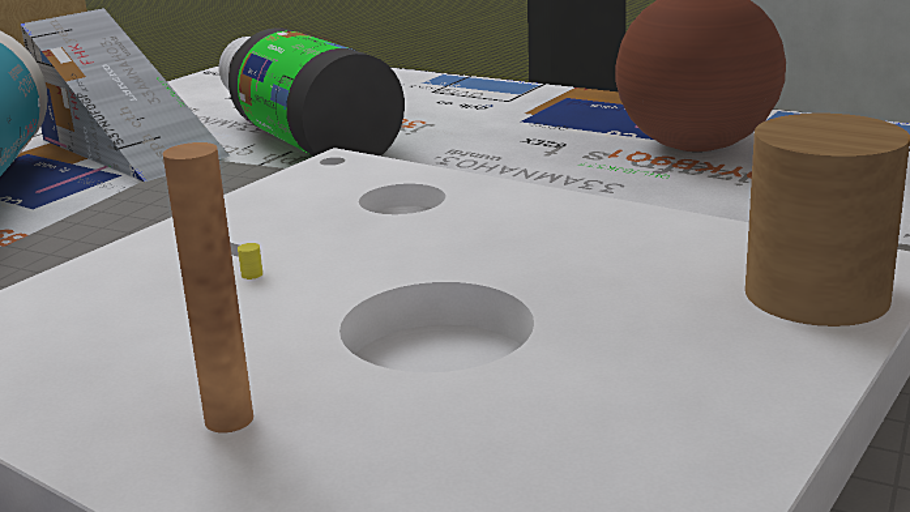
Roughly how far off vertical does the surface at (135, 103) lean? 60°
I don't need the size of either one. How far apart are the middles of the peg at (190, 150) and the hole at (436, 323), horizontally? 0.06 m
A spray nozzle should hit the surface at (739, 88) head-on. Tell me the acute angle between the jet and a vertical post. 90°
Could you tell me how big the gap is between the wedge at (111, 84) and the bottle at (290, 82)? 0.02 m
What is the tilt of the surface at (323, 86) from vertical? 0°
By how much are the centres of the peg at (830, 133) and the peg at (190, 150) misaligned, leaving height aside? 0.15 m
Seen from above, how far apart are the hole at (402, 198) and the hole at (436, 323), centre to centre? 0.09 m
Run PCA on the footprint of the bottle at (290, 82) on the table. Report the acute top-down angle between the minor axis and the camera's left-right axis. 33°
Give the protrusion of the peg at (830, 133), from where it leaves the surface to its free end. 0.04 m
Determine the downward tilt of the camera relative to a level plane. 24°
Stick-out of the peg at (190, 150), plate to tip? 0.06 m
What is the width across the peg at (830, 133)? 0.03 m
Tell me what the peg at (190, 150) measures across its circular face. 0.01 m
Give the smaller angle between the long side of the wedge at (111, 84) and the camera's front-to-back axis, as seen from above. 44°
